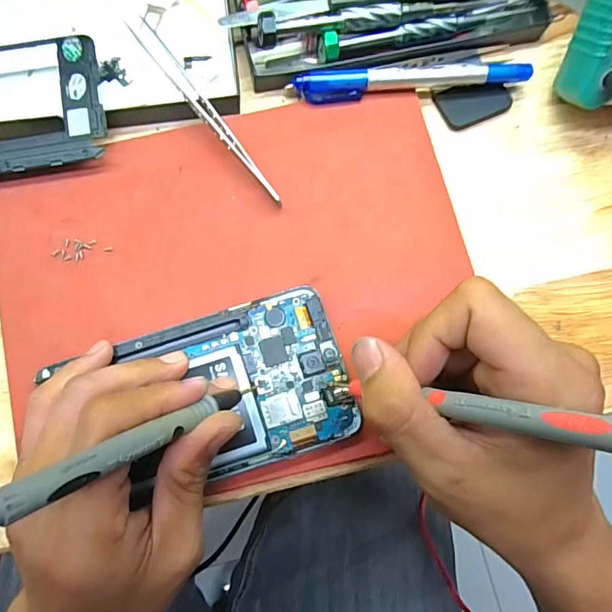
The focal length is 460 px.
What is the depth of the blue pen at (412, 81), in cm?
25.5
